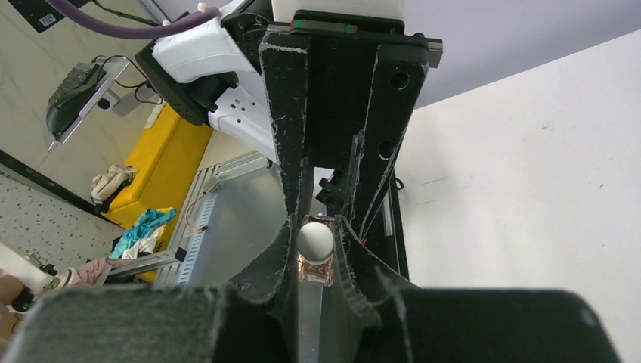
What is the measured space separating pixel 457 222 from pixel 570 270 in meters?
0.15

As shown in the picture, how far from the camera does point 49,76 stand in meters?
2.14

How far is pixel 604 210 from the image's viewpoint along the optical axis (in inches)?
16.13

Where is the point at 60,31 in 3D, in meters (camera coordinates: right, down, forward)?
(-1.833, -1.073, 2.268)

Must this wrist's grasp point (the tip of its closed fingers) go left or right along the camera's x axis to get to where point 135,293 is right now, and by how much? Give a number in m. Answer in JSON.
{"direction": "left", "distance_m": 0.018}

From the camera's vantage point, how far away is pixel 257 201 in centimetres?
76.5

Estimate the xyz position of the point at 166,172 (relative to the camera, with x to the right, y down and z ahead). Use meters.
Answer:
(-1.113, -0.082, 2.342)

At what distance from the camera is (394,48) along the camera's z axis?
133 mm

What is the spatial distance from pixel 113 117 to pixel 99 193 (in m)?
0.69

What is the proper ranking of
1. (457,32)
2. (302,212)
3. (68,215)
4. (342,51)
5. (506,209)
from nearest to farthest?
(342,51)
(302,212)
(506,209)
(457,32)
(68,215)

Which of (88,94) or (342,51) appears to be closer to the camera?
(342,51)

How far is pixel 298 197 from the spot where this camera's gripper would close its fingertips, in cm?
2.2

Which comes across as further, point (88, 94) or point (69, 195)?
point (69, 195)

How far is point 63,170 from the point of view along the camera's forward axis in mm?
2081

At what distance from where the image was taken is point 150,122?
2.76 metres

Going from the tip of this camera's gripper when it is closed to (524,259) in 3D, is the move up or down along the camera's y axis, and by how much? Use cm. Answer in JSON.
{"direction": "down", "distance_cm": 8.0}

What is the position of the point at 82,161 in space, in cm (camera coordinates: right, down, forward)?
(-162.3, -15.5, 220.0)

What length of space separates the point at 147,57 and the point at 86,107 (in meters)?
0.19

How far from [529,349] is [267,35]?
0.14m

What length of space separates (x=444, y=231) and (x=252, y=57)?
14.54 inches

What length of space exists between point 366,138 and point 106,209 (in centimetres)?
250.7

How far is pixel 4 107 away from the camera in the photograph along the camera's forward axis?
188.2 cm

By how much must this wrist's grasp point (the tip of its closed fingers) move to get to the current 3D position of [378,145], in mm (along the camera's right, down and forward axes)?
(28, -36, 4)

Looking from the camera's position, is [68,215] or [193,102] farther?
[68,215]

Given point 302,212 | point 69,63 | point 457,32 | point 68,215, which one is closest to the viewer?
point 302,212

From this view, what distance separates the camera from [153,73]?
0.41 meters

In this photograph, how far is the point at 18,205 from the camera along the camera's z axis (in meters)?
1.87
